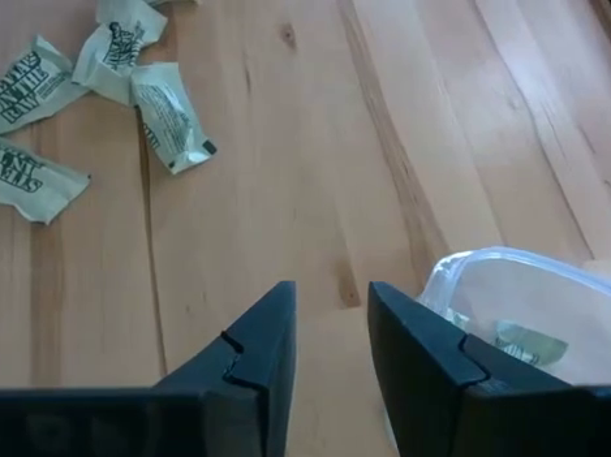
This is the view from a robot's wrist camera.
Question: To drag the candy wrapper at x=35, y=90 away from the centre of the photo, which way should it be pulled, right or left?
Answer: left

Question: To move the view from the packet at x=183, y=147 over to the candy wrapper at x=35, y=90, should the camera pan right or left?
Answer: left

